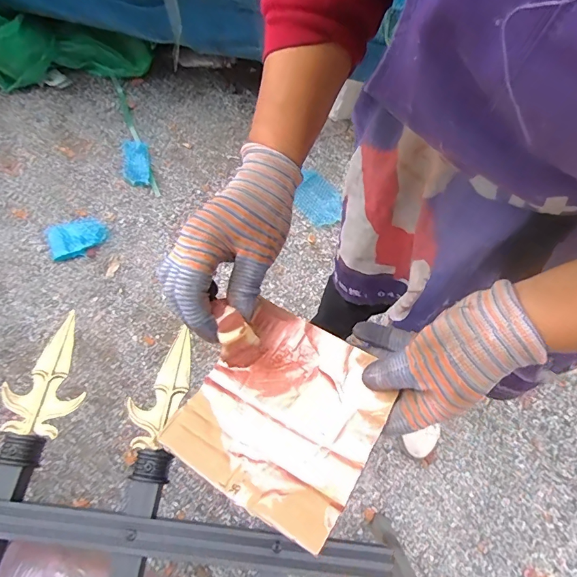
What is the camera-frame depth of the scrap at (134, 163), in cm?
135.6
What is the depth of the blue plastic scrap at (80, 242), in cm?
121.2
